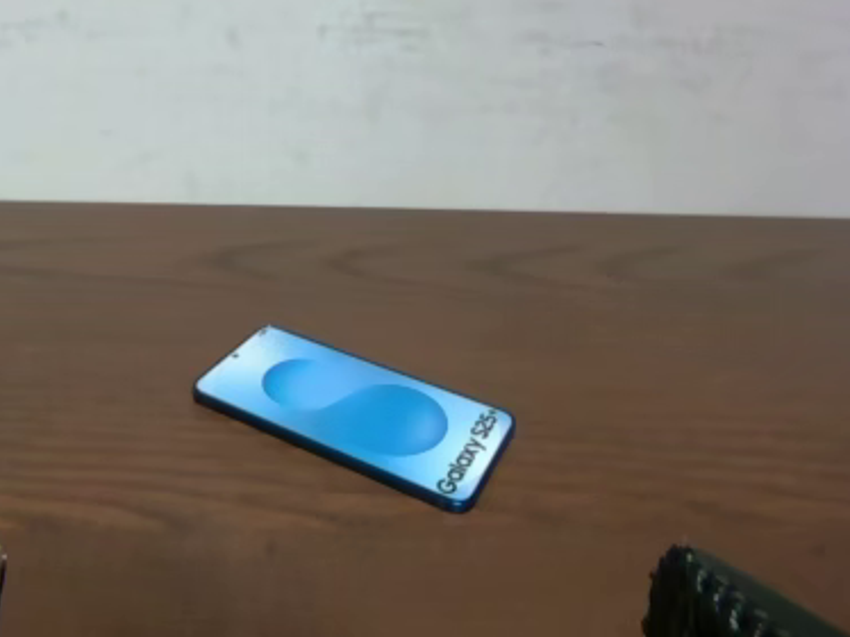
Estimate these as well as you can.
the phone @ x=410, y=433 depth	0.371 m
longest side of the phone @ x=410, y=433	0.155 m
